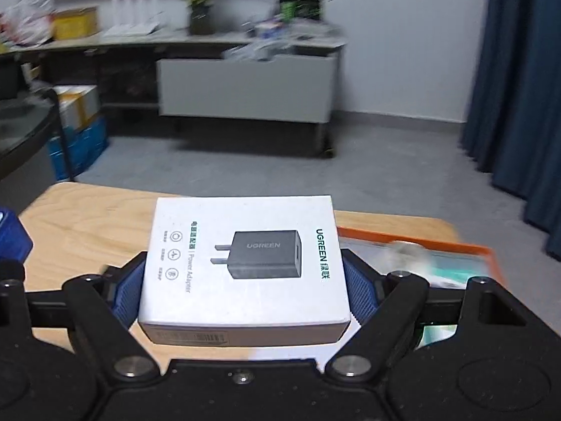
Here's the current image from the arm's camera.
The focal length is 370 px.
> To set a sponge in the same half of the image as the part of the orange-rimmed tray @ x=465, y=248, should the robot put it in the left or right half?
right
> Which side of the orange-rimmed tray @ x=465, y=248 would you tap to send it away from the middle of the picture, right or left?
left
